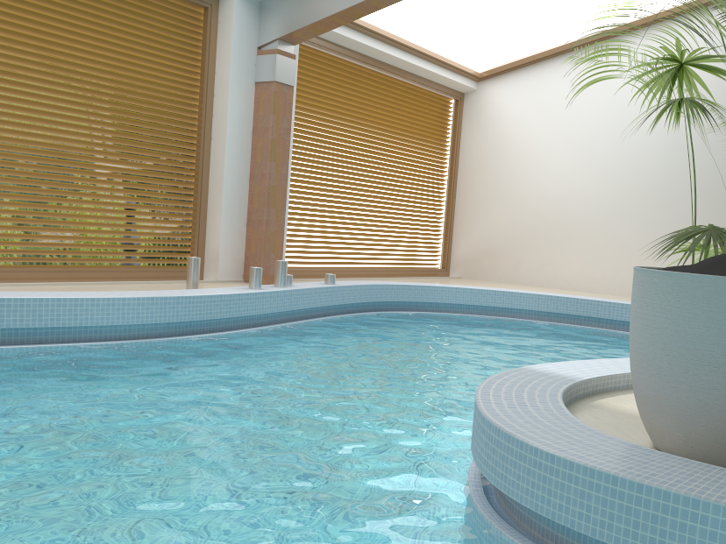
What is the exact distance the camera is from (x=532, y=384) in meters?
3.39

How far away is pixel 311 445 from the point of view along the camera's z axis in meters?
3.40

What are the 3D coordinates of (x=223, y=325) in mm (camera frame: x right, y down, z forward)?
(-1182, 455, 6634)

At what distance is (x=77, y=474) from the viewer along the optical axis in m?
2.84

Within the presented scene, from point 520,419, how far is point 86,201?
5975 millimetres

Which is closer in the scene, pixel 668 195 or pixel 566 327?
pixel 566 327

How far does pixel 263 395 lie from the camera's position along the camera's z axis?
14.2ft

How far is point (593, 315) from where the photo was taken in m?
8.97

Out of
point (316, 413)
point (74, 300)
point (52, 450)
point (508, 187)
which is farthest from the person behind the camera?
point (508, 187)

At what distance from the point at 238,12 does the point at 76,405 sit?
5.62m

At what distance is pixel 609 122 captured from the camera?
11.3 m

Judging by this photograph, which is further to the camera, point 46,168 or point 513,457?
point 46,168

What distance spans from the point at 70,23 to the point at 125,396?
4.59 m

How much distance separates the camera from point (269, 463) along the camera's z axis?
122 inches

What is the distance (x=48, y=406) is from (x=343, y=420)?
1.41m

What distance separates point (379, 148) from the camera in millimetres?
11356

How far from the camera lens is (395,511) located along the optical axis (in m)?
2.67

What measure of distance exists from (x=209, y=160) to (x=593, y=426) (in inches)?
248

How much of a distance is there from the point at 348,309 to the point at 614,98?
215 inches

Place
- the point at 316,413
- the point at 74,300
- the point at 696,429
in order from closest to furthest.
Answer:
the point at 696,429 < the point at 316,413 < the point at 74,300

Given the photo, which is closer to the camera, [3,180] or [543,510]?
[543,510]

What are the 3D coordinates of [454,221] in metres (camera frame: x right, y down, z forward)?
(1.51, -0.84, 12.81)

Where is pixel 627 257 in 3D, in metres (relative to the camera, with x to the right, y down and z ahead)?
(3.83, -0.20, 11.11)
